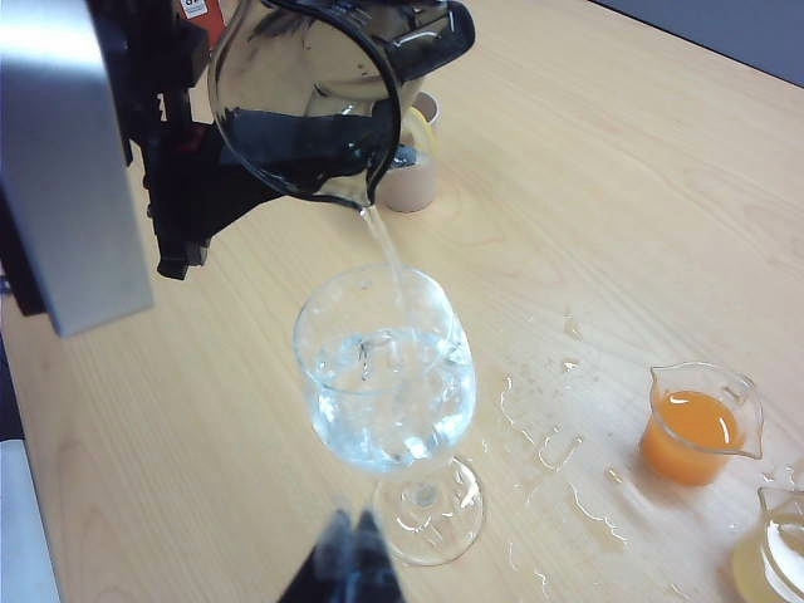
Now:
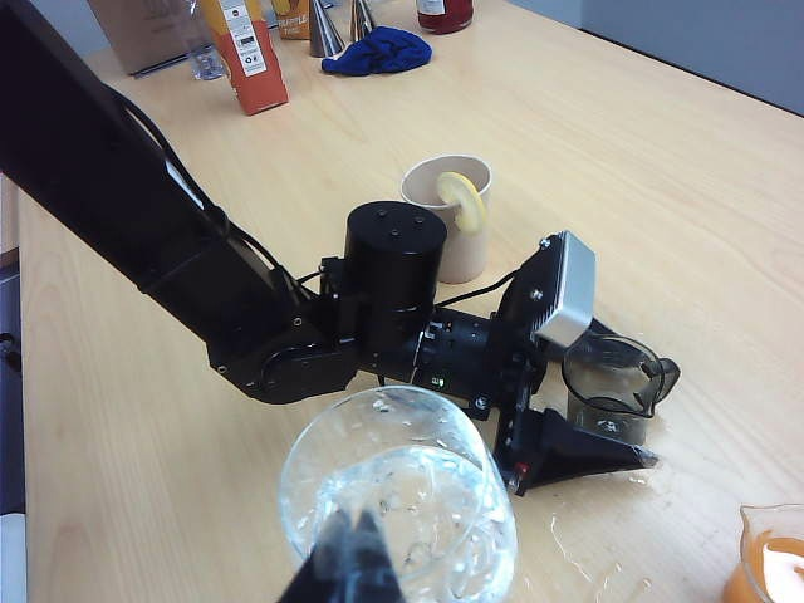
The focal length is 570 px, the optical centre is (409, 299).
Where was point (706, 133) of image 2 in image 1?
[630, 68]
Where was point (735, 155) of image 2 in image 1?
[654, 87]
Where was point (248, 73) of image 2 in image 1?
[189, 15]
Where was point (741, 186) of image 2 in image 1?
[659, 115]
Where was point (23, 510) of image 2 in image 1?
[21, 436]
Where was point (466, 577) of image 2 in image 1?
[437, 404]
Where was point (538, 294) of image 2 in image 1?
moved
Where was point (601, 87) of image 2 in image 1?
[535, 26]
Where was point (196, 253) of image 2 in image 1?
moved
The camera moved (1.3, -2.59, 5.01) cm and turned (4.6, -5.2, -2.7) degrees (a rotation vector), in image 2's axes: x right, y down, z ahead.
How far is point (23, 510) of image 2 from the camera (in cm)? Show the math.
In image 1: (21, 436)
Lens distortion: small
With the camera's turn undone = (21, 436) rotated by (-4.6, 5.2, 2.7) degrees = (79, 460)
Parallax in x = 79 − 23 = 56 px
Pixels from centre = 79 − 409 = -330 px
Depth = (focal length × move right − pixels from centre × move ahead) ÷ parallax = (570 × 1.3 − (-330) × 5.01) ÷ 56 = (741 − (-1653.3)) ÷ 56 = 2394.3 ÷ 56 = 42.8 cm
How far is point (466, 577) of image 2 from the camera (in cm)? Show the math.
In image 1: (437, 404)
Lens distortion: small
With the camera's turn undone = (437, 404) rotated by (-4.6, 5.2, 2.7) degrees = (484, 456)
Parallax in y = 456 − 577 = -121 px
Pixels from centre = 456 − 299 = 157 px
Depth = (focal length × move down − pixels from centre × move ahead) ÷ parallax = (570 × (-2.59) − 157 × 5.01) ÷ (-121) = (-1476.3 − 786.57) ÷ (-121) = -2262.87 ÷ (-121) = 18.7 cm
